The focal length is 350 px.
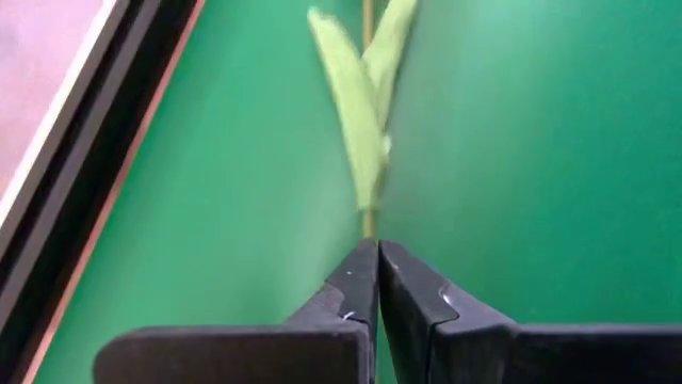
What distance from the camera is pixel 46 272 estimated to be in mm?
135

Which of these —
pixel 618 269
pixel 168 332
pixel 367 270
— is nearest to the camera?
pixel 168 332

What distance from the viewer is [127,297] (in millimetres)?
138

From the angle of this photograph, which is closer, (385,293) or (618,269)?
(385,293)

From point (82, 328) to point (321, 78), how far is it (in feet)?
0.46

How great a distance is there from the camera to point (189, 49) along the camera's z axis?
0.514 feet

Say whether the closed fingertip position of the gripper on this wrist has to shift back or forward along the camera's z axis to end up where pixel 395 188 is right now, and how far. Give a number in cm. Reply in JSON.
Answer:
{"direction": "forward", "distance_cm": 3.1}

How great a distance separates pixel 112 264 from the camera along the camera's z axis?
14.1 centimetres

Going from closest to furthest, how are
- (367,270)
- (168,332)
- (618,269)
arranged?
1. (168,332)
2. (367,270)
3. (618,269)

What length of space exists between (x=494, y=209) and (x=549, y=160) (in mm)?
31

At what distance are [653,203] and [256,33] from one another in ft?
0.59

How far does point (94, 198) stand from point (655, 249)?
226 mm

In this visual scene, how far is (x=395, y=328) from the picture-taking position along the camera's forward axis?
8.2 cm

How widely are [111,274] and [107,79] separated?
8.0 cm

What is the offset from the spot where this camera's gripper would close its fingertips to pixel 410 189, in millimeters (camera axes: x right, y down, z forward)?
(17, -22, 31)

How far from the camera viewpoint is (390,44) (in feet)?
0.48

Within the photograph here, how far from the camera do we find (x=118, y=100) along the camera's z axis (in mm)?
145

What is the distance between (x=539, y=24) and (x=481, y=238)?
9.9cm

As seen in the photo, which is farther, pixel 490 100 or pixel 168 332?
pixel 490 100

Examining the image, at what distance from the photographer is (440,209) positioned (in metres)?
0.14

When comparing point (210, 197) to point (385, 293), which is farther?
point (210, 197)

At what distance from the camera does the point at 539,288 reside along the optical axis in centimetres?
13.1

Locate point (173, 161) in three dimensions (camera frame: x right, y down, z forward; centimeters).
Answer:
(-7.4, -1.5, 14.7)

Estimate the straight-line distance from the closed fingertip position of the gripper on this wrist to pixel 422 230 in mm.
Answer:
35

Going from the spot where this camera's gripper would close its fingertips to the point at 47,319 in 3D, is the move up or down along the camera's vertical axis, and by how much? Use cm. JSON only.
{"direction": "down", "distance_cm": 3.1}

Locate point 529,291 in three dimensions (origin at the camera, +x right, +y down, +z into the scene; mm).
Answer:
(70, 37, 131)

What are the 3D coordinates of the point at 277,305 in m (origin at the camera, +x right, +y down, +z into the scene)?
(-0.026, 0.043, 0.135)
